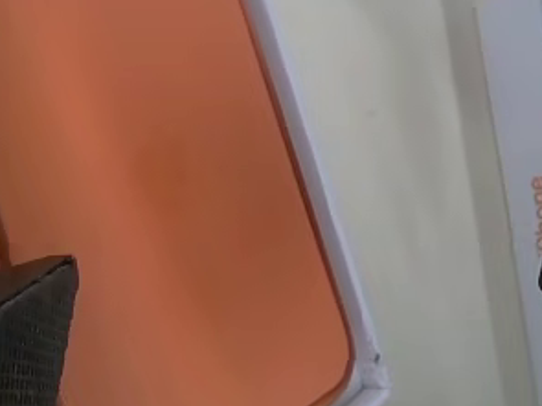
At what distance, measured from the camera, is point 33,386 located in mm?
83

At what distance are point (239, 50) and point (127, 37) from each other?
30 mm

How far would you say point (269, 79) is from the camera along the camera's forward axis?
15.8cm

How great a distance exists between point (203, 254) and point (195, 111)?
2.8 cm

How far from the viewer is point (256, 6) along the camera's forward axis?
0.160 meters

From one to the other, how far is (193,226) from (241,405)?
34mm

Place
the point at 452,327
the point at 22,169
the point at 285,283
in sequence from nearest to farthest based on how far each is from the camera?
the point at 22,169 → the point at 285,283 → the point at 452,327

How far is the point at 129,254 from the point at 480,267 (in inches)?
7.03

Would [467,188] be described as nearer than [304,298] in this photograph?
No

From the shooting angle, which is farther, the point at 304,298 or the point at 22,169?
the point at 304,298

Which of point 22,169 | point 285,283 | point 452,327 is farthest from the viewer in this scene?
point 452,327

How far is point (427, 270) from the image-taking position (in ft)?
0.794

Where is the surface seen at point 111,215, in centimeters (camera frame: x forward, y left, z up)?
(12.0, 2.7, -0.2)

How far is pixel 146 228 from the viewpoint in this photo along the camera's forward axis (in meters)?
0.124

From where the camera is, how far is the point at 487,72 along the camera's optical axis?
0.294m

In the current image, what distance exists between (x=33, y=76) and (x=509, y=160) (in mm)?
221

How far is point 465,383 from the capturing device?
248 mm

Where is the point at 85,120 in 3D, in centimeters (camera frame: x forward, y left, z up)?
(12.0, 3.1, 1.4)

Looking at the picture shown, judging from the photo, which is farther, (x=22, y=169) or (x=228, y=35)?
(x=228, y=35)

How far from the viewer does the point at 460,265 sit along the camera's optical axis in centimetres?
25.8

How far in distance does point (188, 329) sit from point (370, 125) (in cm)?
12.5

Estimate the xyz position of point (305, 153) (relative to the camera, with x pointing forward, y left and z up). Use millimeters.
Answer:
(162, -8, 11)

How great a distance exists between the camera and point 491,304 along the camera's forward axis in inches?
10.58
